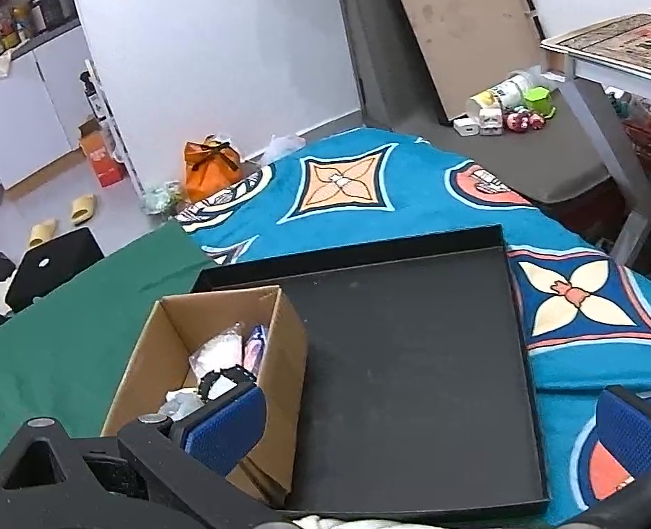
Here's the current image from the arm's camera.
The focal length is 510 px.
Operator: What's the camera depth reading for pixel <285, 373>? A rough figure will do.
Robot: 463 mm.
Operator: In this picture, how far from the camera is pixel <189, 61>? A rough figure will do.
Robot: 1655 mm.
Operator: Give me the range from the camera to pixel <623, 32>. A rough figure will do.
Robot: 504 mm.
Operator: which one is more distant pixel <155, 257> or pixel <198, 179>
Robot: Pixel <198, 179>.
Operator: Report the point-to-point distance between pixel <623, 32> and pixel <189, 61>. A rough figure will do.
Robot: 1483 mm.
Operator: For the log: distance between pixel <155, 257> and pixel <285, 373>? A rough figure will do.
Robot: 439 mm.
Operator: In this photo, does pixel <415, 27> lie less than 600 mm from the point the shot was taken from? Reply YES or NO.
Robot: NO.
